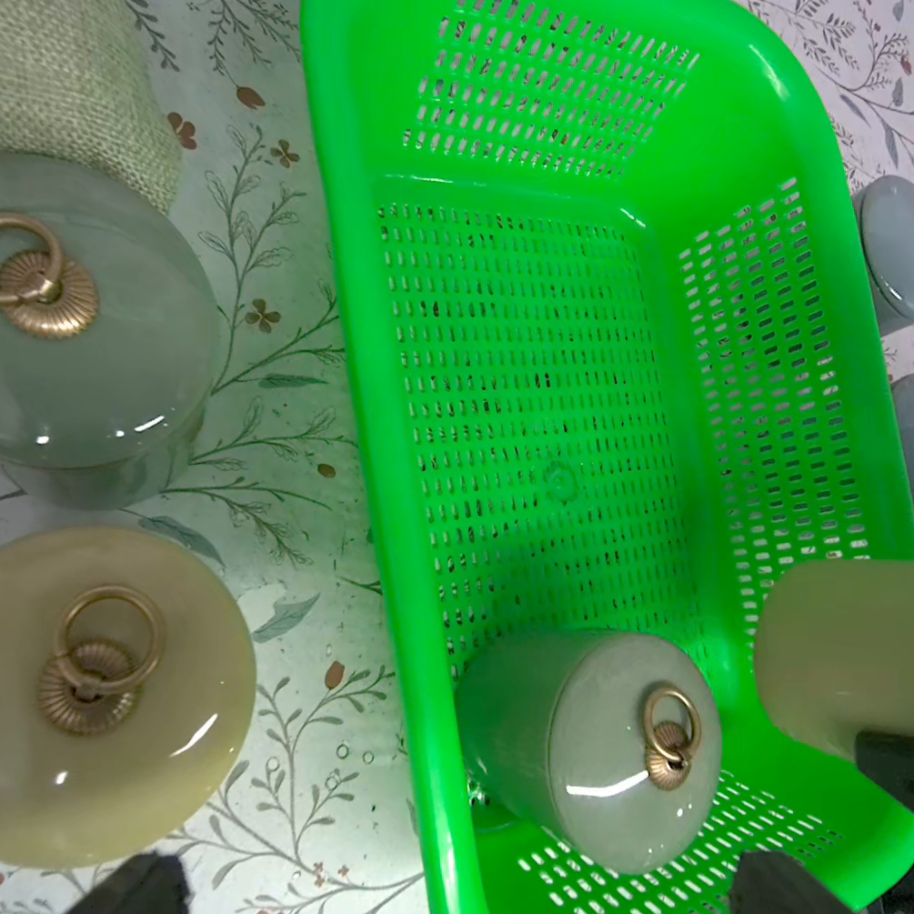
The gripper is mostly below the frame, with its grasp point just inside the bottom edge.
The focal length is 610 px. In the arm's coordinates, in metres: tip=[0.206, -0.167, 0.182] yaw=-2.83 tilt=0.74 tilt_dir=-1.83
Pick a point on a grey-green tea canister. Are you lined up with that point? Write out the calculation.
Grey-green tea canister: at (65, 368)
Spot straight below the gripper: (292, 725)
Gap right in the picture ≈ -0.072 m
Gap up in the picture ≈ 0.098 m
Picture right, in the arm's axes = (cos(yaw), sin(yaw)) = (cos(-2.83), sin(-2.83)) = (-0.952, -0.307)
Picture up, in the arm's axes = (-sin(yaw), cos(yaw)) = (0.307, -0.952)
Move = gap right × picture right + gap up × picture up = -0.072 × (-0.952, -0.307) + 0.098 × (0.307, -0.952) = (0.099, -0.071) m
Target = tip + move = (0.206, -0.167) + (0.099, -0.071) = (0.305, -0.238) m
Distance to move = √(0.099² + (-0.071)²) = 0.122 m
Lined up (within 0.02 m)? 0.122 ≥ 0.02, so no
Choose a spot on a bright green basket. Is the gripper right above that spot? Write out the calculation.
Bright green basket: at (628, 436)
Spot straight below the gripper: (292, 725)
Gap right in the picture ≈ 0.175 m
Gap up in the picture ≈ 0.134 m
Picture right, in the arm's axes = (cos(yaw), sin(yaw)) = (cos(-2.83), sin(-2.83)) = (-0.952, -0.307)
Picture up, in the arm's axes = (-sin(yaw), cos(yaw)) = (0.307, -0.952)
Move = gap right × picture right + gap up × picture up = 0.175 × (-0.952, -0.307) + 0.134 × (0.307, -0.952) = (-0.125, -0.181) m
Target = tip + move = (0.206, -0.167) + (-0.125, -0.181) = (0.081, -0.348) m
Distance to move = √((-0.125)² + (-0.181)²) = 0.220 m
Lined up (within 0.02 m)? 0.220 ≥ 0.02, so no
